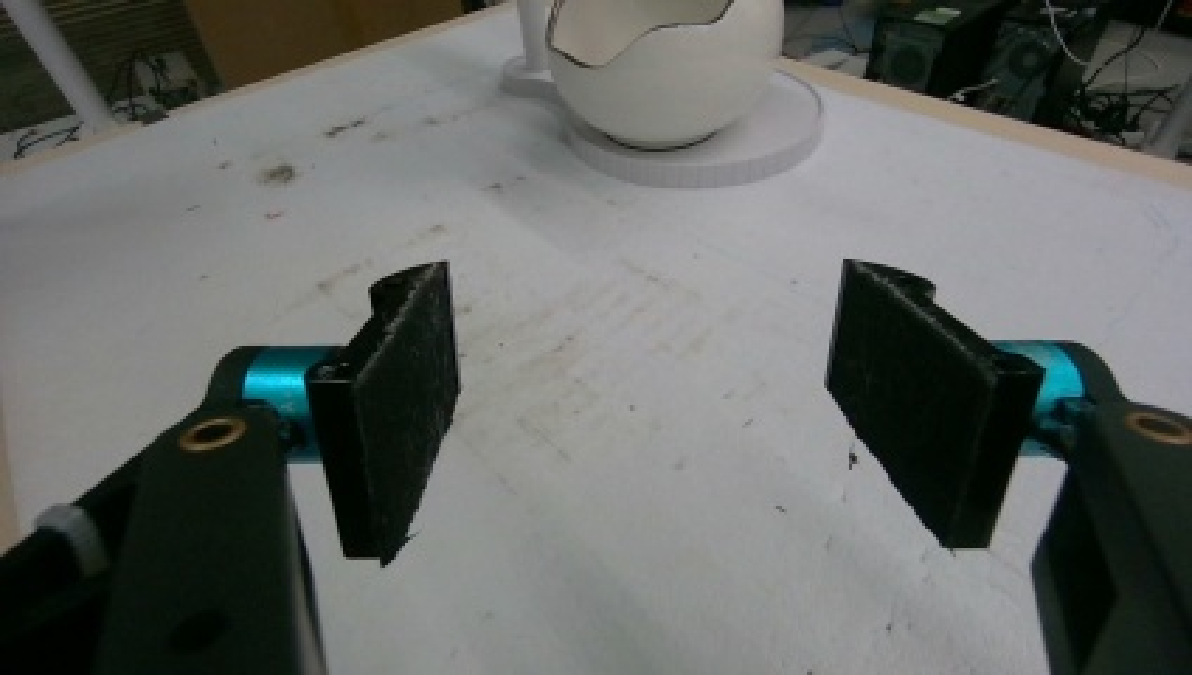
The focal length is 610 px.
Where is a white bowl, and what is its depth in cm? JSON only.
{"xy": [659, 63], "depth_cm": 30.1}
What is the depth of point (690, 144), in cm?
36.3
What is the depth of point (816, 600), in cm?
18.0
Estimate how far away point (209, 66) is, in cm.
196.0
